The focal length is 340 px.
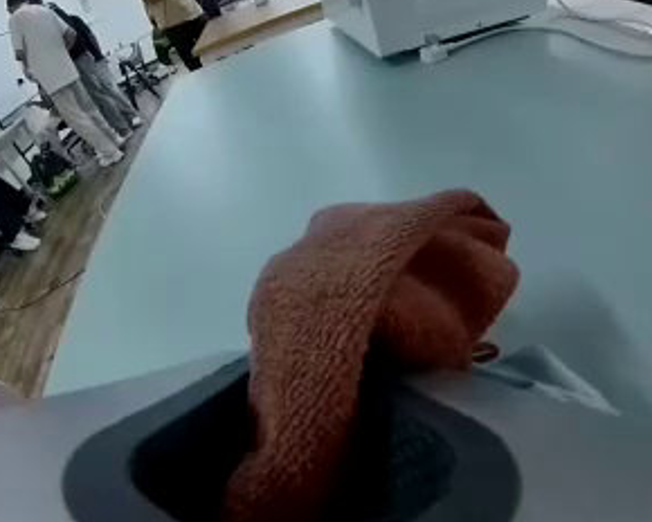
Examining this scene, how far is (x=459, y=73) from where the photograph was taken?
0.384 meters

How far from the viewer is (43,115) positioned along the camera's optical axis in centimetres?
274.6

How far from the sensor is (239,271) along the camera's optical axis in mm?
273

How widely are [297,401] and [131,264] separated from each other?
30.8 cm

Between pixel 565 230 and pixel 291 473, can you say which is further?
pixel 565 230

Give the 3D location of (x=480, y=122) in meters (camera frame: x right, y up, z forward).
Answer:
(0.158, 0.133, 0.310)

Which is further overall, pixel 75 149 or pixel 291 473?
pixel 75 149

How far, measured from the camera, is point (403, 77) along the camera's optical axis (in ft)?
1.368

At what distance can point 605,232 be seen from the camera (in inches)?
7.82

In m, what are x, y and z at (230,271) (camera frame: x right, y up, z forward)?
(-0.078, -0.010, 0.276)

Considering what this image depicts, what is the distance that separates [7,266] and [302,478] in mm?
3154

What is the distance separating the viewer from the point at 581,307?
17.8 centimetres

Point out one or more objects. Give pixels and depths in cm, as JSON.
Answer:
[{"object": "cloth", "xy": [363, 309], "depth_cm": 8.2}]

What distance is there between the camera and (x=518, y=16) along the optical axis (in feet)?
1.338

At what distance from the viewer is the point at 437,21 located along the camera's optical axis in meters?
0.400

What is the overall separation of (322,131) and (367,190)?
133 mm

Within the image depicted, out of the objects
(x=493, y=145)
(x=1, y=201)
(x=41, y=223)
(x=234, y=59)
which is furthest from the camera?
(x=41, y=223)

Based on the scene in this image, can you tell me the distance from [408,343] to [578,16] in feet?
2.122
